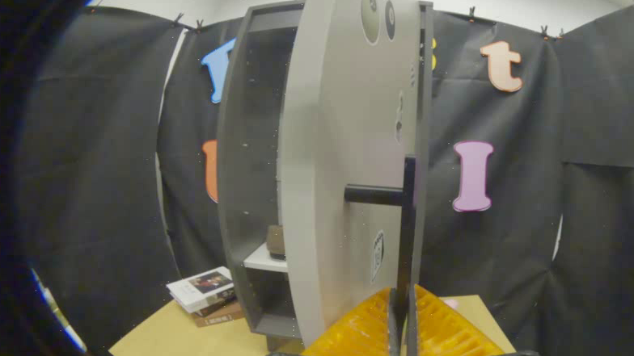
Find a pale shelf and give the pixel. Return JSON.

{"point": [264, 261]}

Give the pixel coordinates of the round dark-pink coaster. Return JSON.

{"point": null}

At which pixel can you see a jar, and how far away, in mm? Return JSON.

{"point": null, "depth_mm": null}

